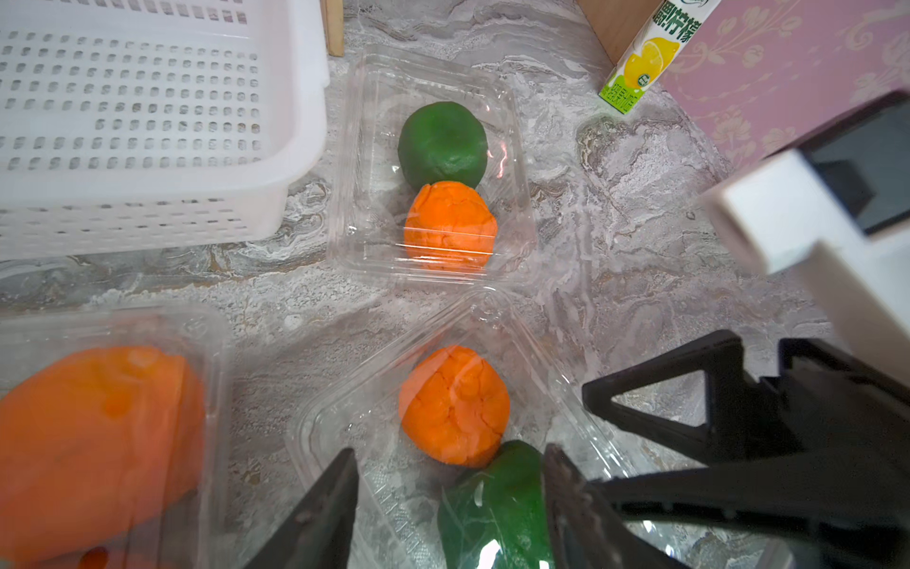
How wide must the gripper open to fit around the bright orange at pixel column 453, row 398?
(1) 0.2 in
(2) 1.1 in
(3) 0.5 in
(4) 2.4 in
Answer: (4) 2.4 in
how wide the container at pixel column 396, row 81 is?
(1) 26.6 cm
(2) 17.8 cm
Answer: (2) 17.8 cm
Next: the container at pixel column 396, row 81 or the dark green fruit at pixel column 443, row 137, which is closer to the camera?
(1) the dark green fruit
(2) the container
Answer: (1) the dark green fruit
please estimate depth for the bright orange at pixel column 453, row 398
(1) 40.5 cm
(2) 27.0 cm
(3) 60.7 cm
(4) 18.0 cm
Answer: (4) 18.0 cm
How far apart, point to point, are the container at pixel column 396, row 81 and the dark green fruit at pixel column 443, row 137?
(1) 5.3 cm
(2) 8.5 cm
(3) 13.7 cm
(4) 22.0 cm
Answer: (3) 13.7 cm
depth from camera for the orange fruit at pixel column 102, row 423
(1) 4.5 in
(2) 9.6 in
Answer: (1) 4.5 in
